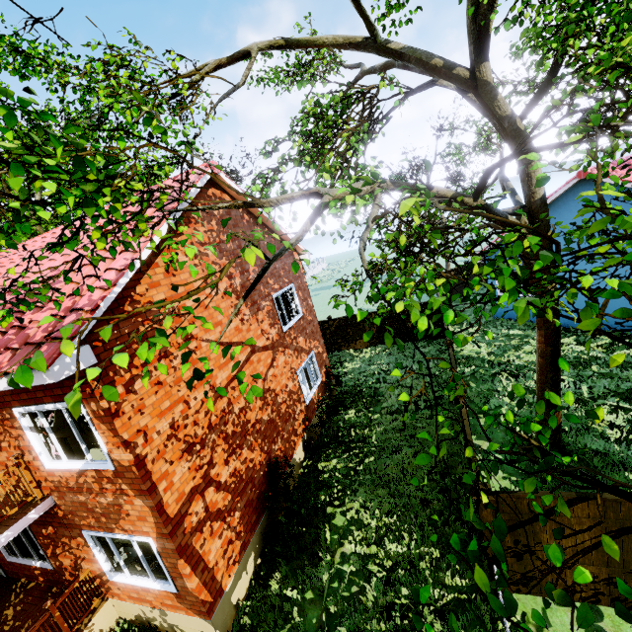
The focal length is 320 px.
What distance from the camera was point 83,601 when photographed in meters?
7.01

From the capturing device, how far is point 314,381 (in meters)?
13.2

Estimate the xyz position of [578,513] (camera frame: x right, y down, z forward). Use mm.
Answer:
(4268, 3207, 5145)

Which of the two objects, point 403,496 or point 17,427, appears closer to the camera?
point 17,427

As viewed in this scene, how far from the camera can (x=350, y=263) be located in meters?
70.9

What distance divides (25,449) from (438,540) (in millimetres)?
9154

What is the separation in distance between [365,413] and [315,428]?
2.56 meters

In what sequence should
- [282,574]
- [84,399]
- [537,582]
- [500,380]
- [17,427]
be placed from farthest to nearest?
[500,380]
[282,574]
[17,427]
[537,582]
[84,399]

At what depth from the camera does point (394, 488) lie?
9.00 m

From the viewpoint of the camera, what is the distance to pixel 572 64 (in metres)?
5.42

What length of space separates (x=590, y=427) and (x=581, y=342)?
572 centimetres

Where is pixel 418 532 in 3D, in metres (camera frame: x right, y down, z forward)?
(2.48, 5.27, 7.68)

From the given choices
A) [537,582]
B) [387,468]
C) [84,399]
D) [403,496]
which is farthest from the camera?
[387,468]

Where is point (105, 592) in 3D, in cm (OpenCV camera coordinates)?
(-491, 645, 736)

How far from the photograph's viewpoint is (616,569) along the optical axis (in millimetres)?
5227

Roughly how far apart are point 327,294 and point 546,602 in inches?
1517

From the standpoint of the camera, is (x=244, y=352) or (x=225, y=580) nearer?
(x=225, y=580)

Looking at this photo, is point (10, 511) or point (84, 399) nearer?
point (84, 399)

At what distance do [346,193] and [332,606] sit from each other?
26.7 feet

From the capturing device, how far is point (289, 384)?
36.3ft

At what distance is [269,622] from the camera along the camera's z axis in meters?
6.68

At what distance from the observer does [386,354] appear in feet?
58.4

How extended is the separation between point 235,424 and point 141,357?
21.9ft
